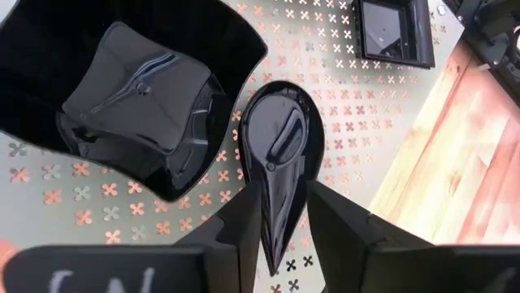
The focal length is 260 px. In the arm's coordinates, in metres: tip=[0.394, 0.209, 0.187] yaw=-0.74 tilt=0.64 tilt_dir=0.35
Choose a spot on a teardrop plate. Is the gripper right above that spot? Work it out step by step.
Teardrop plate: pixel (280, 150)
Where the gripper would land: (267, 196)
Offset right in the picture ≈ 0.008 m
Offset up in the picture ≈ 0.024 m
Picture right, in the arm's axes = (cos(yaw), sin(yaw)) = (cos(-0.74), sin(-0.74)) = (0.738, -0.674)
Picture up, in the arm's axes = (-sin(yaw), cos(yaw)) = (0.674, 0.738)
Move = offset right · picture right + offset up · picture up = 0.008 · (0.738, -0.674) + 0.024 · (0.674, 0.738) = (0.022, 0.012) m
Goal = tip + move = (0.394, 0.209) + (0.022, 0.012) = (0.416, 0.221) m
Length of the move = √(0.022² + 0.012²) = 0.025 m
Lined up (within 0.02 m)? 0.025 ≥ 0.02, so no
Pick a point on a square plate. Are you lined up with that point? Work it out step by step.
Square plate: pixel (396, 28)
Where the gripper would land: (267, 196)
Offset right in the picture ≈ 0.100 m
Offset up in the picture ≈ 0.119 m
Picture right, in the arm's axes = (cos(yaw), sin(yaw)) = (cos(-0.74), sin(-0.74)) = (0.738, -0.674)
Picture up, in the arm's axes = (-sin(yaw), cos(yaw)) = (0.674, 0.738)
Move = offset right · picture right + offset up · picture up = 0.100 · (0.738, -0.674) + 0.119 · (0.674, 0.738) = (0.154, 0.020) m
Goal = tip + move = (0.394, 0.209) + (0.154, 0.020) = (0.548, 0.229) m
Length of the move = √(0.154² + 0.020²) = 0.155 m
Lined up (within 0.02 m)? 0.155 ≥ 0.02, so no
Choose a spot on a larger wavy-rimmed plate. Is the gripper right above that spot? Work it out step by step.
Larger wavy-rimmed plate: pixel (123, 90)
Where the gripper would land: (267, 196)
Offset right in the picture ≈ -0.069 m
Offset up in the picture ≈ 0.046 m
Picture right, in the arm's axes = (cos(yaw), sin(yaw)) = (cos(-0.74), sin(-0.74)) = (0.738, -0.674)
Picture up, in the arm's axes = (-sin(yaw), cos(yaw)) = (0.674, 0.738)
Move = offset right · picture right + offset up · picture up = -0.069 · (0.738, -0.674) + 0.046 · (0.674, 0.738) = (-0.020, 0.080) m
Goal = tip + move = (0.394, 0.209) + (-0.020, 0.080) = (0.374, 0.289) m
Length of the move = √((-0.020)² + 0.080²) = 0.082 m
Lined up (within 0.02 m)? 0.082 ≥ 0.02, so no
